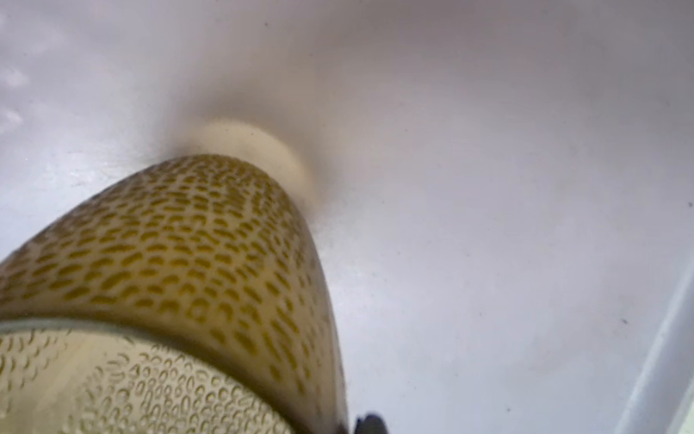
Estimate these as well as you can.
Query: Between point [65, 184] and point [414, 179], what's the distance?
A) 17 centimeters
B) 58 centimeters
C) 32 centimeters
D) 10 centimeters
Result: D
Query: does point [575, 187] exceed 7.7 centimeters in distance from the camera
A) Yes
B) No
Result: A
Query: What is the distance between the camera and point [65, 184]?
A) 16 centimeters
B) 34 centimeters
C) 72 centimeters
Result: A
